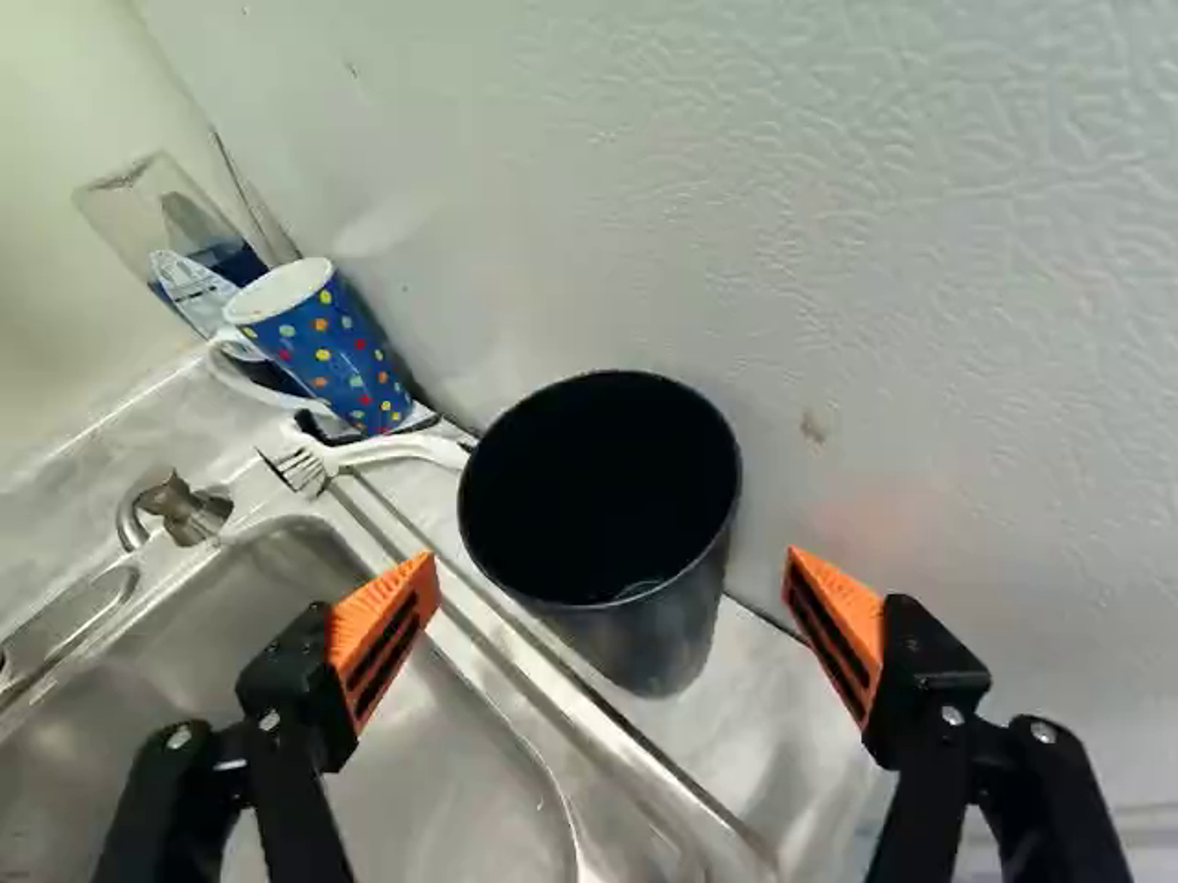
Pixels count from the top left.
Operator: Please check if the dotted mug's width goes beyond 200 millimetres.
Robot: nope
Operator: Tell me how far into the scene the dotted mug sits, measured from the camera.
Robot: 320 millimetres
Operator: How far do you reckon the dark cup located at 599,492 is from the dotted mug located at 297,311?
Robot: 286 millimetres
